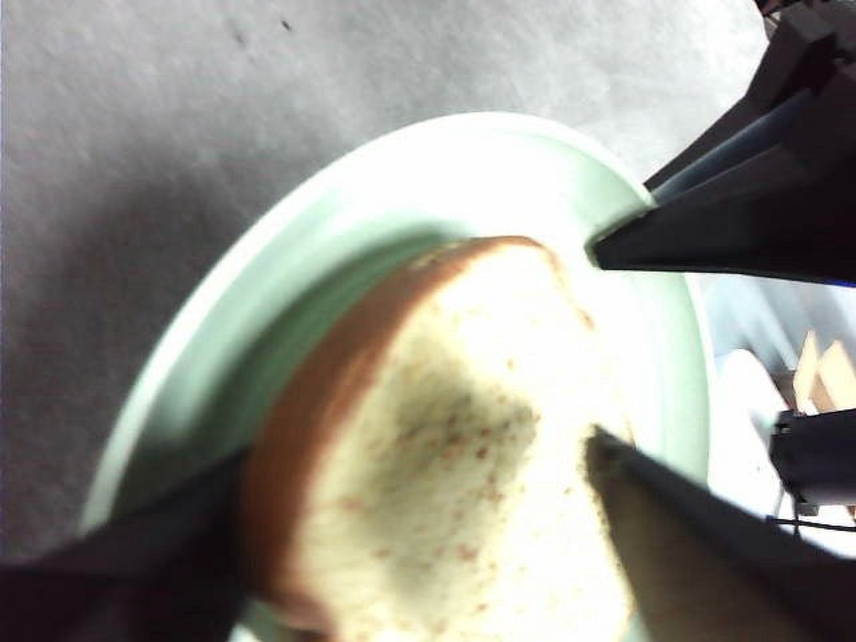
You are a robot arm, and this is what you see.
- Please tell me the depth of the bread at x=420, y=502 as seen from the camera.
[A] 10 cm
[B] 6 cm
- [A]
